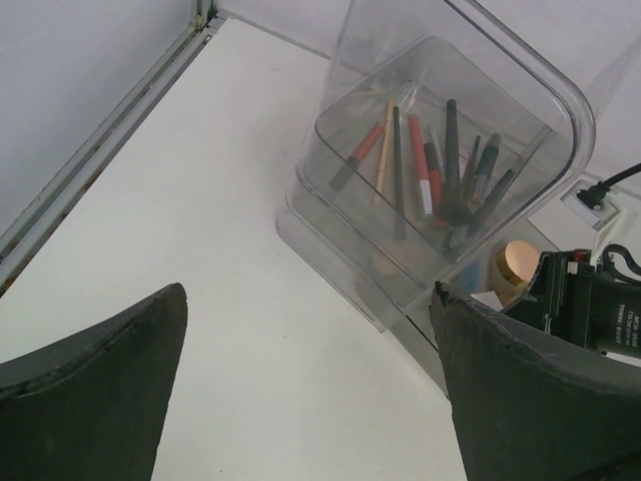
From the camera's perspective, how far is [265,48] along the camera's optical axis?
65.4cm

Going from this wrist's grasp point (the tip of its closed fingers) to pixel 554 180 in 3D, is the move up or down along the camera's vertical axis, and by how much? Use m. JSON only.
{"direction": "up", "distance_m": 0.052}

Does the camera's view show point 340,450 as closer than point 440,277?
No

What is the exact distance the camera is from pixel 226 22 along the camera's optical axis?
65.9 centimetres

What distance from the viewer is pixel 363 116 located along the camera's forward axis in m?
0.321

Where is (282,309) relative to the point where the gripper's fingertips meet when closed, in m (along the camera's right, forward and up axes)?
(-0.036, 0.308, -0.055)

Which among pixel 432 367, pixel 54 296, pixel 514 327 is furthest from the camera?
pixel 432 367

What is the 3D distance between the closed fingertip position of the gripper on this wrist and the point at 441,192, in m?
0.196

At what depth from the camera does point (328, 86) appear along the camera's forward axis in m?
0.327

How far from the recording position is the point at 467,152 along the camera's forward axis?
281 millimetres

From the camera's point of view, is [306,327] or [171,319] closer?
[171,319]

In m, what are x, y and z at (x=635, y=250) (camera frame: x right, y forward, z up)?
(0.471, 0.647, -0.014)

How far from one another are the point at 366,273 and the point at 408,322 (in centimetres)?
7.3

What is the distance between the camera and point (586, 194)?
0.337 m

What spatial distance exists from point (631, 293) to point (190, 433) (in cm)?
37.0

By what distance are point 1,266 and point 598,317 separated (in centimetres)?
55.4

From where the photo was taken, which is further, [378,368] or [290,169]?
[290,169]

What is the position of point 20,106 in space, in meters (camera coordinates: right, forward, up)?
(-0.295, 0.414, 0.132)

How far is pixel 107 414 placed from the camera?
90mm

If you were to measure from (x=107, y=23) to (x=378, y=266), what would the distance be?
41.5 centimetres

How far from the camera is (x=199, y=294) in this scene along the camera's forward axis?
0.441 metres

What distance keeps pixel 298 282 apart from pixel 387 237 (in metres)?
0.136

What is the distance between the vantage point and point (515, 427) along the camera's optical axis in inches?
3.48

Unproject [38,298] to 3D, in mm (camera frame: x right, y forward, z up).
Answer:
(-267, 399, -55)

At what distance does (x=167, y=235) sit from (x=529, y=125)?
36.4 cm

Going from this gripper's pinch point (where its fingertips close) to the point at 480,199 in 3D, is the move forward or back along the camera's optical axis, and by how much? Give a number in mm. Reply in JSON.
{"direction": "forward", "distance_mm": 146}

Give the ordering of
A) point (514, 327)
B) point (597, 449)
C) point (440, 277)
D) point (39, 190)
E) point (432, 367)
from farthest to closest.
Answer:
point (39, 190) → point (432, 367) → point (440, 277) → point (514, 327) → point (597, 449)
